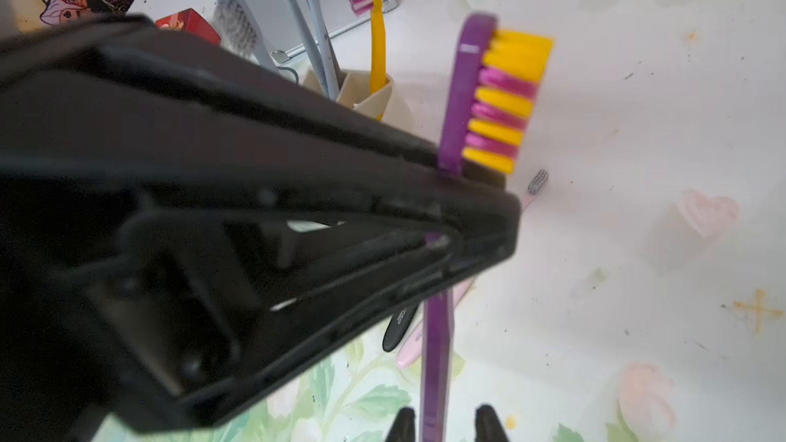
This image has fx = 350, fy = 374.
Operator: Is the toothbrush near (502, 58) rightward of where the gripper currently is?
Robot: yes
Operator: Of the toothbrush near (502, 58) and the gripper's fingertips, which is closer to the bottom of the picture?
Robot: The gripper's fingertips are closer to the bottom edge than the toothbrush near (502, 58).
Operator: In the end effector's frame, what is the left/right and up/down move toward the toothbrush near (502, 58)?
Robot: Move 0.011 m right and 0.084 m up.
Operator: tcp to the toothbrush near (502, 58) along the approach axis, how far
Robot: 0.013 m in the pointing direction.
